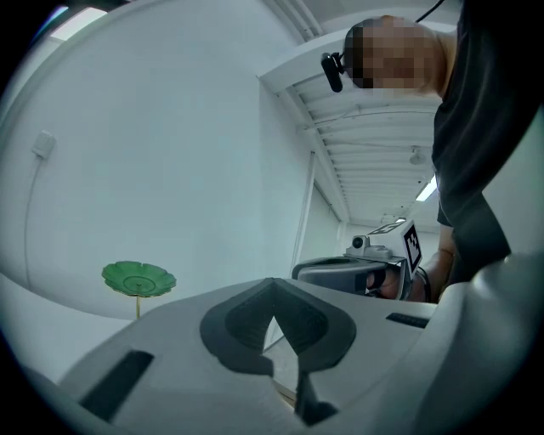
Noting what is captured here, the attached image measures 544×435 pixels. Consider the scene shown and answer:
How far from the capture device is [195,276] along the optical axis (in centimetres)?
59.0

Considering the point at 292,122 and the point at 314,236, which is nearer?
the point at 292,122

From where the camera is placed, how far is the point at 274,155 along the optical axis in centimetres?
102.6

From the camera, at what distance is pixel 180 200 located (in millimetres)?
523

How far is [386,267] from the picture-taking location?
0.376ft

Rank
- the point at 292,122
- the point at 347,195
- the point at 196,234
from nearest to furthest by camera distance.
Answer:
1. the point at 196,234
2. the point at 292,122
3. the point at 347,195

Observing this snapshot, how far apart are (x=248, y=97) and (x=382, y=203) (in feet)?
12.509

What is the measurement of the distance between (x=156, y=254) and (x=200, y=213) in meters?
0.284

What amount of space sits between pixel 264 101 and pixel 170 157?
0.899 meters

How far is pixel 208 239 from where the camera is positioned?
64.9cm

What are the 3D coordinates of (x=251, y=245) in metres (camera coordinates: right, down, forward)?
(-0.151, 0.226, 0.902)

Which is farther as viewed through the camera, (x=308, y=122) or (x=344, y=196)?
(x=344, y=196)

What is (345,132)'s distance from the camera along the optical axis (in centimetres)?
137.7

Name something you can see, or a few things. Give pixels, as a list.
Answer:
- top plate (138, 278)

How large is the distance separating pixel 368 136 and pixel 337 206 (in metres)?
2.304

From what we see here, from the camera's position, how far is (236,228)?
0.793m

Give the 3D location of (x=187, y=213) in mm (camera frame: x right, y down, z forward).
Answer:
(-408, -5, 552)

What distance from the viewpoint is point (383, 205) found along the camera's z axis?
113.39 inches
